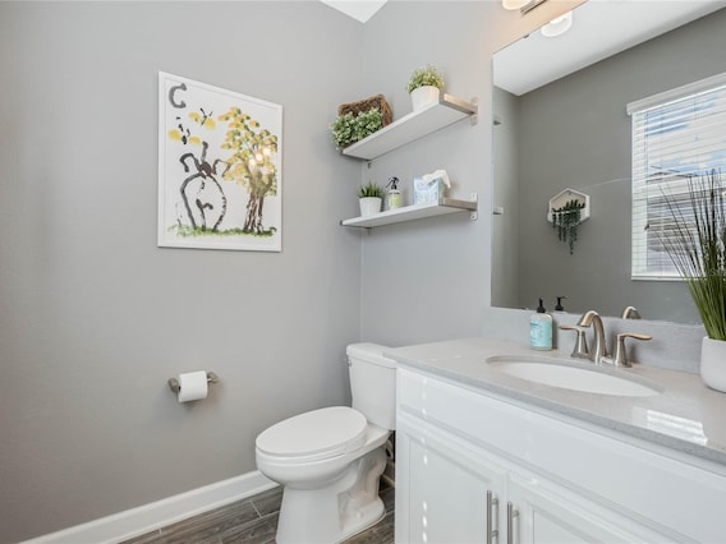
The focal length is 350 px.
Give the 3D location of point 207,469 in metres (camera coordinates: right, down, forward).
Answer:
(-0.77, 0.98, 1.71)

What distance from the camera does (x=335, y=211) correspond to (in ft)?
7.11

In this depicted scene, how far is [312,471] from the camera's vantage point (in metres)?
1.36

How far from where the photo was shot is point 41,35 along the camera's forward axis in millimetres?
1341

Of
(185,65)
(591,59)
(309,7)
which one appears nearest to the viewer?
(591,59)

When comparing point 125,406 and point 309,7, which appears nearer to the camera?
point 125,406

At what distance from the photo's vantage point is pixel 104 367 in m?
1.47

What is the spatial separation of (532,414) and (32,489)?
184cm

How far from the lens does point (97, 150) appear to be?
1.45 m

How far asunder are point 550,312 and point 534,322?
10 cm

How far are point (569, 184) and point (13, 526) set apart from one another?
2.47 metres

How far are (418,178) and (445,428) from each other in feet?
4.00

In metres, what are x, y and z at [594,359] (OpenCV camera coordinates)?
(0.73, 0.28, 1.16)

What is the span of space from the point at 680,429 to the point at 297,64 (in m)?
2.22

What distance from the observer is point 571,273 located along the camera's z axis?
4.37ft

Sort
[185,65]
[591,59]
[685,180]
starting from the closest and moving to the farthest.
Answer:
[685,180] → [591,59] → [185,65]

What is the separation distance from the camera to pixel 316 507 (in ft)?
4.84

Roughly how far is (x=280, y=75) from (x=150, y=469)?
2.10 metres

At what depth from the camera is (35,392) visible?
52.4 inches

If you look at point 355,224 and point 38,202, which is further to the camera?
point 355,224

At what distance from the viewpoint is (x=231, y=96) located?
70.3 inches

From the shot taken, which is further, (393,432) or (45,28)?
(393,432)

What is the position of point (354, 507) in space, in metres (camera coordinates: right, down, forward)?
(-0.04, 1.10, 1.64)
